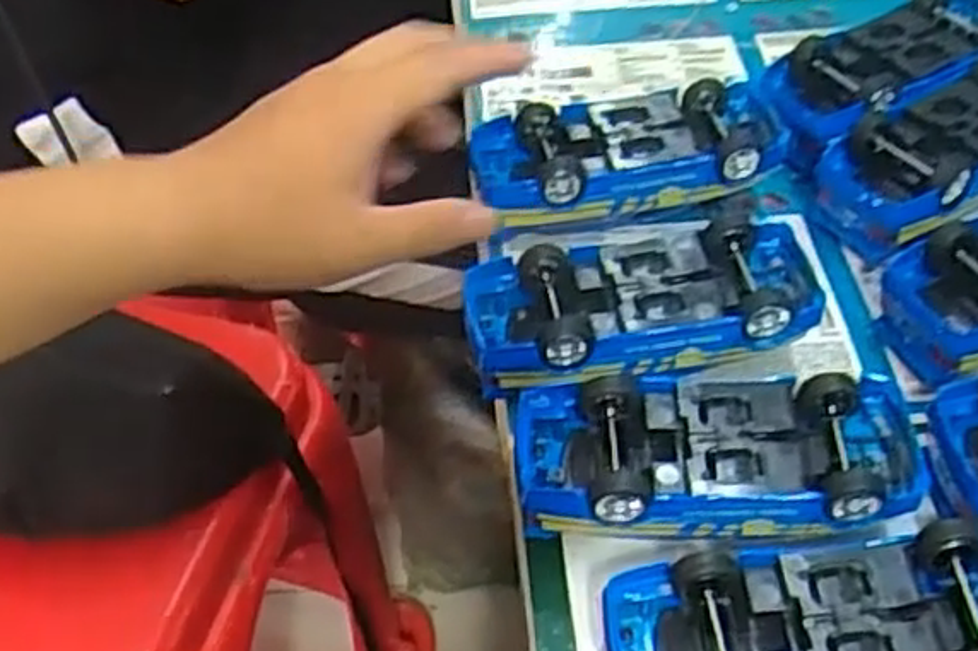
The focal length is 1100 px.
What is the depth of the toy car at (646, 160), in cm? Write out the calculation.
Endpoints: (472, 172), (784, 130)
Real size ≈ 14.1 cm
Size in the image = √((784 − 472)² + (172 − 130)²) = 315 px
Depth = focal length × real size ÷ size in the image = 1100 × 14.1 ÷ 315 = 49.2 cm
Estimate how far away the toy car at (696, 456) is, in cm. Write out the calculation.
Endpoints: (514, 458), (922, 458)
Real size ≈ 14.2 cm
Size in the image = 922 − 514 = 408 px
Depth = focal length × real size ÷ size in the image = 1100 × 14.2 ÷ 408 = 38.3 cm
